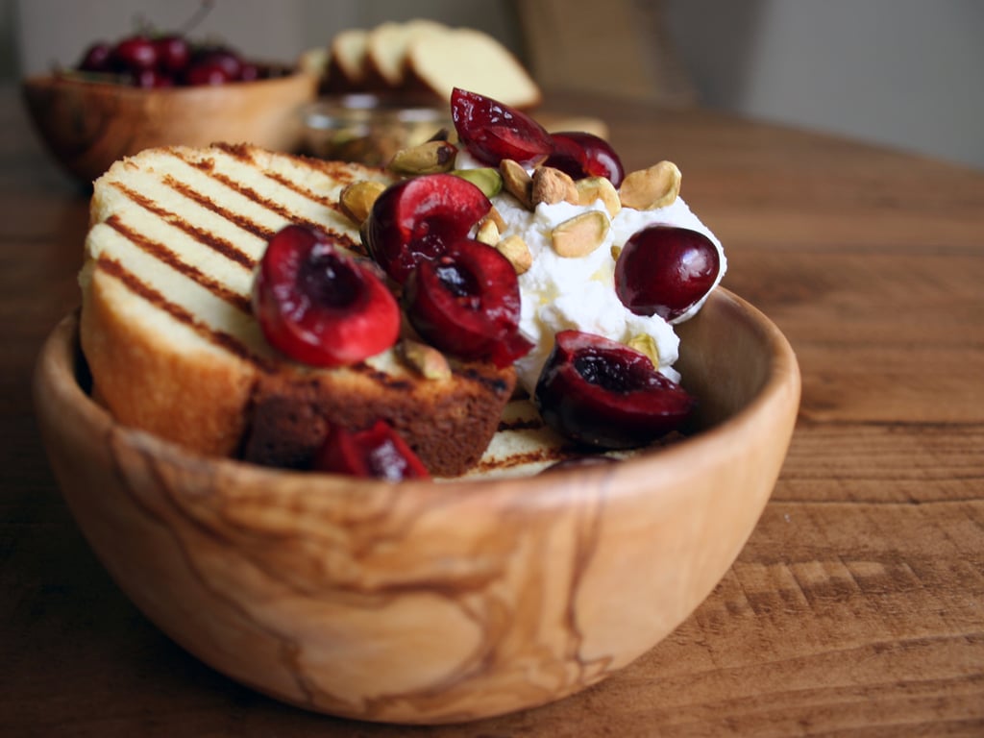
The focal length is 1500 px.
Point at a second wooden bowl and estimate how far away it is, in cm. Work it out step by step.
Location: (160, 116)
Endpoints: (34, 122), (314, 95)
Size in pixels = √((314 - 34)² + (122 - 95)²) = 281 px
Physical size ≈ 10.1 cm
Depth = focal length · physical size / size in pixels = 1500 · 10.1 / 281 = 53.9 cm
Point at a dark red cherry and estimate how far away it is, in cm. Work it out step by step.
Location: (606, 394)
Endpoints: (541, 372), (685, 417)
Size in pixels = √((685 - 541)² + (417 - 372)²) = 151 px
Physical size ≈ 2.7 cm
Depth = focal length · physical size / size in pixels = 1500 · 2.7 / 151 = 26.8 cm
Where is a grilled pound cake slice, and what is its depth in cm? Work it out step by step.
Location: (212, 331)
Endpoints: (91, 212), (469, 466)
Size in pixels = √((469 - 91)² + (466 - 212)²) = 455 px
Physical size ≈ 7.9 cm
Depth = focal length · physical size / size in pixels = 1500 · 7.9 / 455 = 26.0 cm
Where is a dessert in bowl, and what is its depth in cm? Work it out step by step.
Location: (436, 539)
Endpoints: (93, 539), (761, 509)
Size in pixels = √((761 - 93)² + (539 - 509)²) = 669 px
Physical size ≈ 10.0 cm
Depth = focal length · physical size / size in pixels = 1500 · 10.0 / 669 = 22.4 cm
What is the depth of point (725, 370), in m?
0.29
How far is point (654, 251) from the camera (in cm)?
28.8
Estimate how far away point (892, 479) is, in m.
0.34
